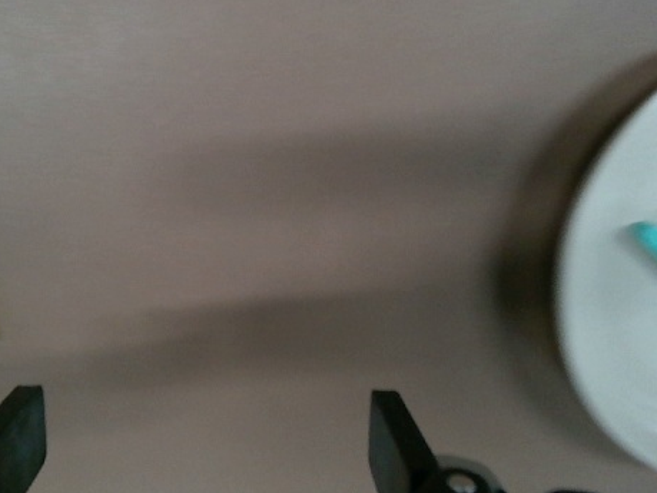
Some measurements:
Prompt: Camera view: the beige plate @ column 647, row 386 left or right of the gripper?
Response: right

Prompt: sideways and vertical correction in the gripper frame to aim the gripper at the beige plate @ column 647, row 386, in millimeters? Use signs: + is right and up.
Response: (189, -32)

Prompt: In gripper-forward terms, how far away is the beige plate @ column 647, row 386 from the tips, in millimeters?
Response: 75

